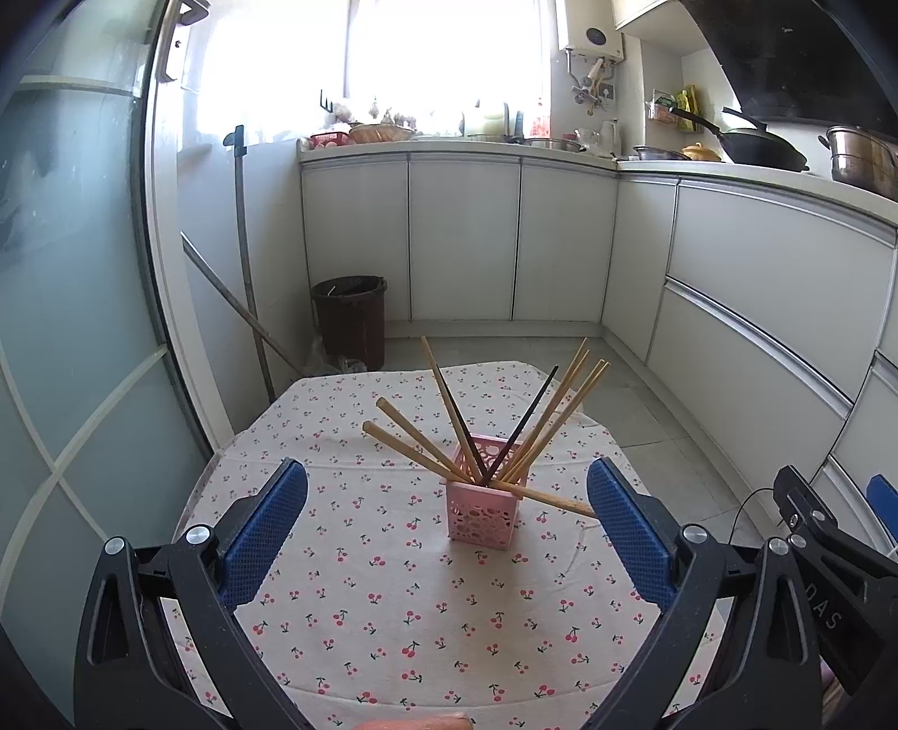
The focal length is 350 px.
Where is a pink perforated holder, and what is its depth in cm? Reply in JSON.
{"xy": [481, 515], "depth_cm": 31.6}
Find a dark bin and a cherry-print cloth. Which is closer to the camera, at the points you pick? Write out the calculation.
Dark bin: pixel (347, 302), depth ≈ 101.4 cm
Cherry-print cloth: pixel (375, 617), depth ≈ 26.5 cm
Compare the depths: 26.5 < 101.4
Closer to the camera: cherry-print cloth
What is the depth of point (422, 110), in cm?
142.5
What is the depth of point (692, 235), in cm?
75.5
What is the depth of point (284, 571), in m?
0.297
